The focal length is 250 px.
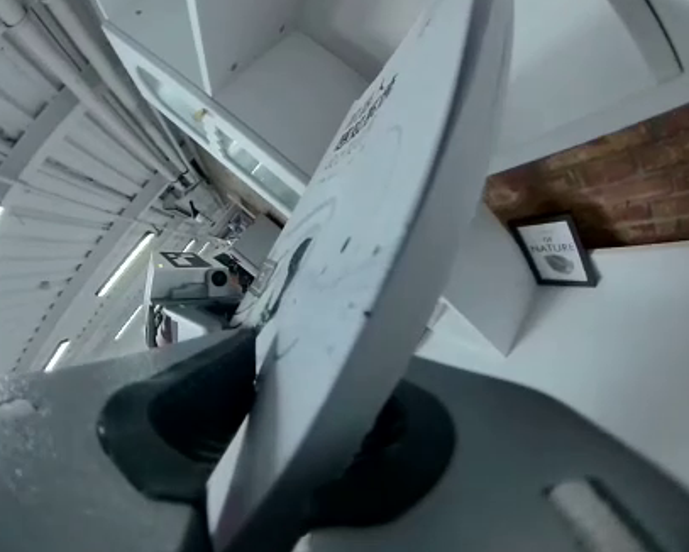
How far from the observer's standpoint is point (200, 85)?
0.301 metres

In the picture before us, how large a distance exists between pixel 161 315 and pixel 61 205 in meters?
2.556

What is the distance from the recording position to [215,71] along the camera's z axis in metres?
0.263

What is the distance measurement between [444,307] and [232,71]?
2.797ft

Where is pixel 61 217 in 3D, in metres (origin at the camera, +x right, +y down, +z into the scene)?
(-2.529, -0.367, 1.406)

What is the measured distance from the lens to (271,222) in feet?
8.535

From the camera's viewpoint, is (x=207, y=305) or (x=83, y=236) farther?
(x=83, y=236)

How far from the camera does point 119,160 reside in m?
1.662

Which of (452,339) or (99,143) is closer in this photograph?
(452,339)

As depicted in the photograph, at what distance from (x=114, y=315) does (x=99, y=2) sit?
5.453m

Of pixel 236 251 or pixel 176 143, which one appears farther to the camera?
pixel 236 251

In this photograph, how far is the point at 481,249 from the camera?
0.539 meters

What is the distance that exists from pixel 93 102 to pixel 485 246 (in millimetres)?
1748

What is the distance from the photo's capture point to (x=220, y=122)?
0.344m

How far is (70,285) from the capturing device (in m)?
2.169

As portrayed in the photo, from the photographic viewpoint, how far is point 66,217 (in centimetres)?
147.3

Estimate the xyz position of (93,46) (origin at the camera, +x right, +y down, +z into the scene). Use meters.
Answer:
(-1.041, -0.940, 0.458)

